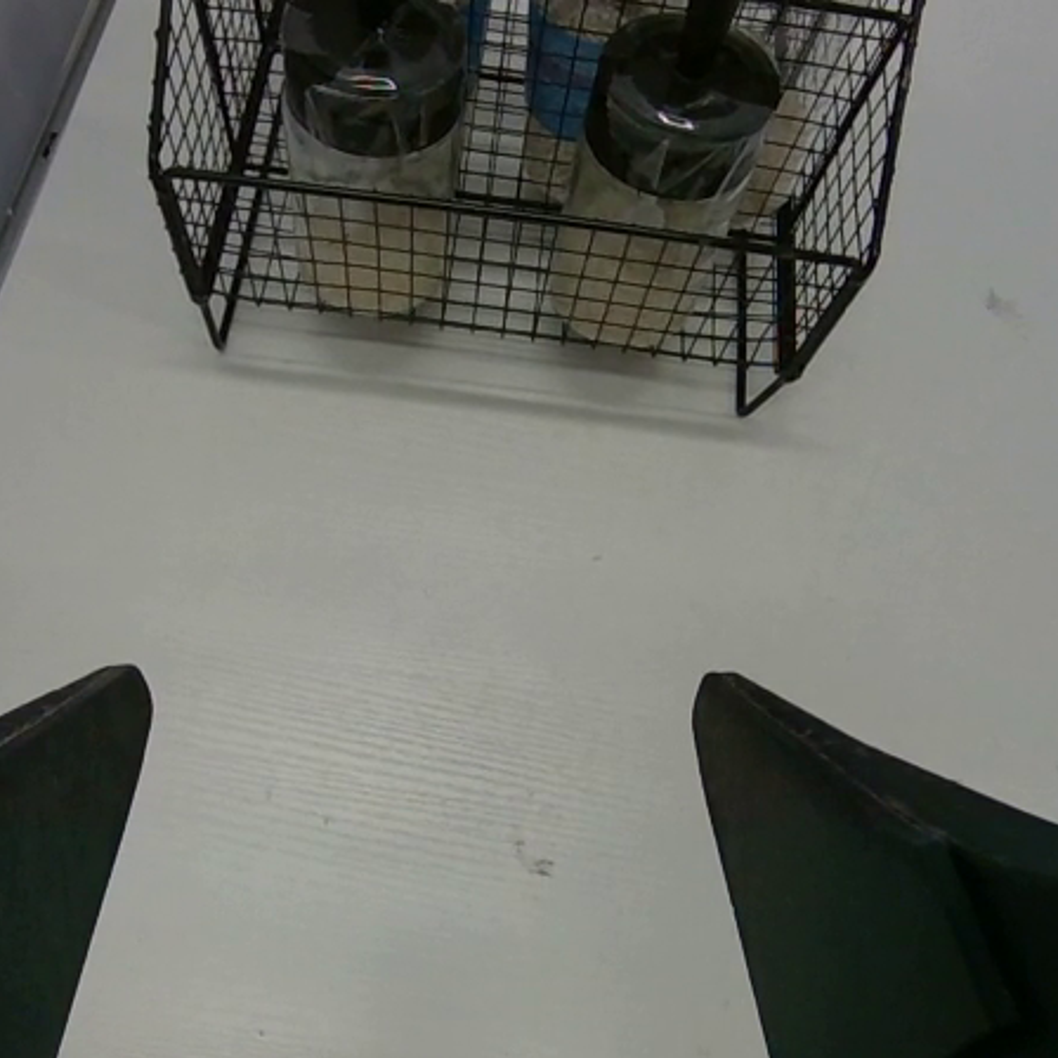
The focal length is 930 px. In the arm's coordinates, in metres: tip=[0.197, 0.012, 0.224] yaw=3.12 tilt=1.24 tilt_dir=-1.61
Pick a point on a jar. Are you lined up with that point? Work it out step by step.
Jar: pixel (374, 100)
Spot straight below the gripper: (414, 824)
Gap right in the image ≈ -0.017 m
Gap up in the image ≈ 0.206 m
Image right, in the arm's axes = (cos(yaw), sin(yaw)) = (cos(3.12), sin(3.12)) = (-1.000, 0.022)
Image up, in the arm's axes = (-sin(yaw), cos(yaw)) = (-0.022, -1.000)
Move = gap right * image right + gap up * image up = -0.017 * (-1.000, 0.022) + 0.206 * (-0.022, -1.000) = (0.012, -0.206) m
New position = tip + move = (0.197, 0.012) + (0.012, -0.206) = (0.209, -0.194) m
Distance to move = sqrt(0.012^2 + (-0.206)^2) = 0.206 m
Lined up (within 0.02 m)? 0.206 >= 0.02, so no
